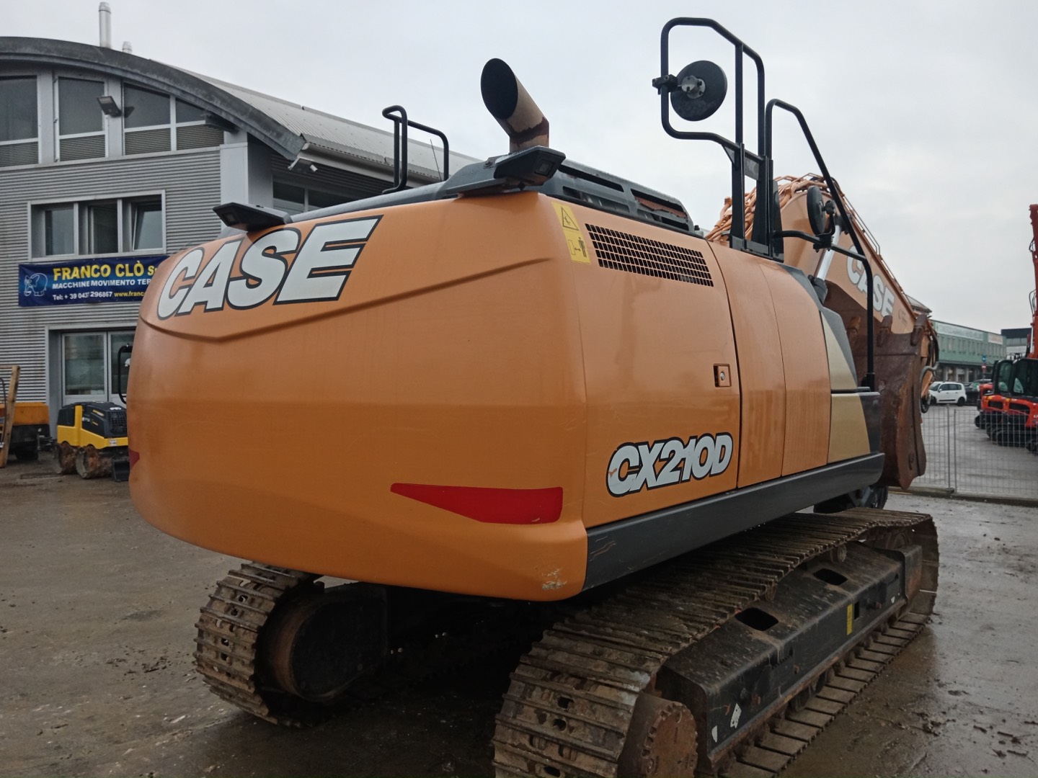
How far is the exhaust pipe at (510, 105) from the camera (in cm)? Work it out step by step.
Endpoints: (490, 59), (538, 145)
Real size ~ 33.7 cm
Size in the image = sqrt((538 - 490)**2 + (145 - 59)**2) = 98 px
Focal length ~ 810 px
Distance from the camera = focal length * real size / size in the image = 810 * 33.7 / 98 = 278.5 cm
